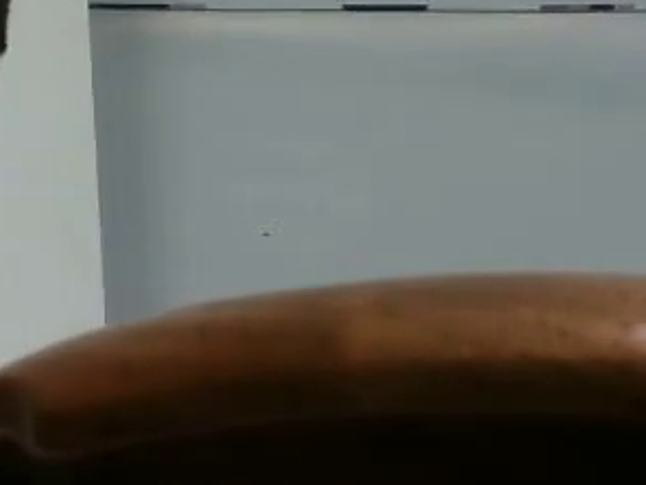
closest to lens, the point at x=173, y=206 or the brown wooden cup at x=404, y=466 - the brown wooden cup at x=404, y=466
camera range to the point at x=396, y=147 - 24.6 inches
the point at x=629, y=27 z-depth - 22.5 inches
